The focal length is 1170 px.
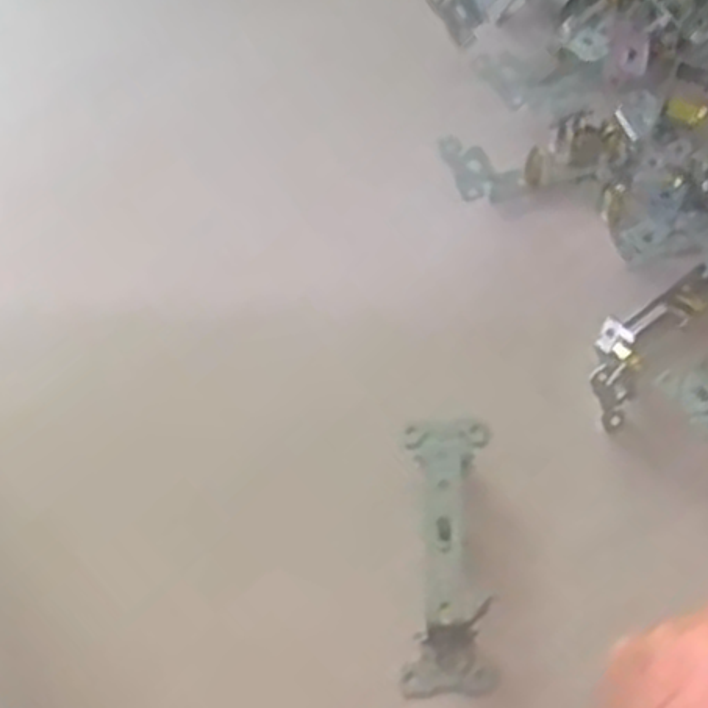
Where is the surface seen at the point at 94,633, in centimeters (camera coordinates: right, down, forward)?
(-9.3, 10.1, 44.7)

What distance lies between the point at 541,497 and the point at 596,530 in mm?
25

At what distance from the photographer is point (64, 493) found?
48.0cm

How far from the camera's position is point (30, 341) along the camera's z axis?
1.700ft

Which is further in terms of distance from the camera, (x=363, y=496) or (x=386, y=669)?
(x=363, y=496)

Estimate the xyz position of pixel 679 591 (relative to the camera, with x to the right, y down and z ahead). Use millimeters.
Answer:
(121, 88, 428)

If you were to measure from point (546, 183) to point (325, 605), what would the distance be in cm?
20.7

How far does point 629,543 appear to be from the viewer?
1.435 ft

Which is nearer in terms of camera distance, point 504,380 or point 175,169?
point 504,380

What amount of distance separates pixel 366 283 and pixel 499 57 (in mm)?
125

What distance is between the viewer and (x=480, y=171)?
495 millimetres

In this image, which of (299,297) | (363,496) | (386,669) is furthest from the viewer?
(299,297)

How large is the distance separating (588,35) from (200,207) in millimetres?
195

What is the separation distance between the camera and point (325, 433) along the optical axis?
1.602 feet

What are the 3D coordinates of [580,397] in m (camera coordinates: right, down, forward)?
(0.092, 0.018, 0.466)

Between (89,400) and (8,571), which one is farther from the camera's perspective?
(89,400)

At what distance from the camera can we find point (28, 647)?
1.442 ft

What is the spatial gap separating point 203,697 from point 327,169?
240 mm

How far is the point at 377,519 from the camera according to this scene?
0.46 meters

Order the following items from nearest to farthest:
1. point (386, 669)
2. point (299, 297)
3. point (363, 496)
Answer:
point (386, 669), point (363, 496), point (299, 297)

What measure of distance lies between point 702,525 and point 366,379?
0.15 meters

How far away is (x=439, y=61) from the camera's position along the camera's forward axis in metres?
0.55

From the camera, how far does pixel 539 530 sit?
44.4 cm
